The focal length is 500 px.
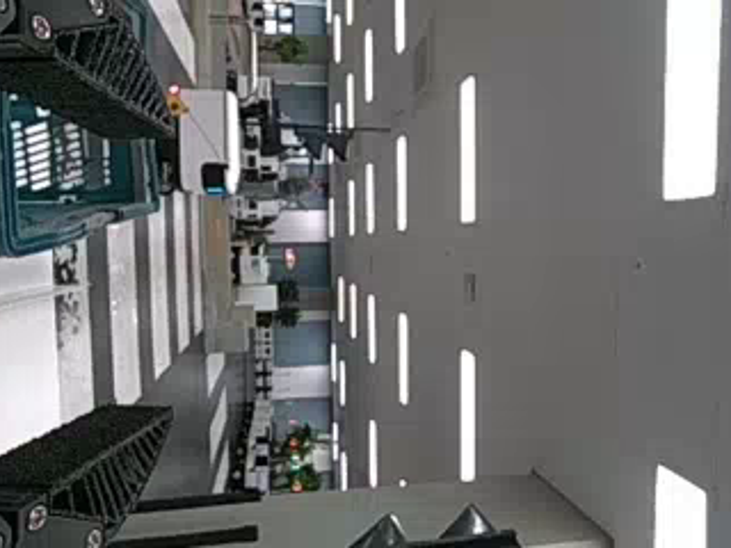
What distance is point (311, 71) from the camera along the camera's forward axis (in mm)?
11048

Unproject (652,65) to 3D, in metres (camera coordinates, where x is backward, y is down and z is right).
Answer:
(-2.223, -0.937, 1.281)

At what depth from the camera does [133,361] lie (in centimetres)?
337.0

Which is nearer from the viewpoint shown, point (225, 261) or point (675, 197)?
point (675, 197)

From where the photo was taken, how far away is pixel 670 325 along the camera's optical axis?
2150 millimetres

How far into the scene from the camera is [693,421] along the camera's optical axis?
204.6 cm

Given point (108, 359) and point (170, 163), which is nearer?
point (108, 359)

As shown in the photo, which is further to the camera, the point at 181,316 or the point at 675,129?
the point at 181,316

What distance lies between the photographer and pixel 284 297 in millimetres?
11610

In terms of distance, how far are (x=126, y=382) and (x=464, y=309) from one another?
9.379 ft

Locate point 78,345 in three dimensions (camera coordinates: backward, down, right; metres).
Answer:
(-2.471, 0.366, -1.456)

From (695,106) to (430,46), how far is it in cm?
392.6

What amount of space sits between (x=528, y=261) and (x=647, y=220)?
1.141 metres

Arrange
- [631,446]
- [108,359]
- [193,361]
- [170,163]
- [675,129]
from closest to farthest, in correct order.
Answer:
[675,129]
[631,446]
[108,359]
[170,163]
[193,361]

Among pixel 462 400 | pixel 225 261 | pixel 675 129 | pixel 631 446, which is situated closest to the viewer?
pixel 675 129

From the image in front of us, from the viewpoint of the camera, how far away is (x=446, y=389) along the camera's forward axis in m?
5.087

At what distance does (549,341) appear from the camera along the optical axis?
3.149 meters

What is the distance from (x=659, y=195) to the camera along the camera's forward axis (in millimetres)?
2198

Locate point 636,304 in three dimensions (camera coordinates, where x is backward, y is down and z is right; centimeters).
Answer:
(-237.0, 14.6, 128.3)

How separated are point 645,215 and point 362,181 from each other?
732.0 centimetres

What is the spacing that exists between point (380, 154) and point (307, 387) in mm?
6261

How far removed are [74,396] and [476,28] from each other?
4.018 meters

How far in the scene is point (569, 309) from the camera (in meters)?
2.915
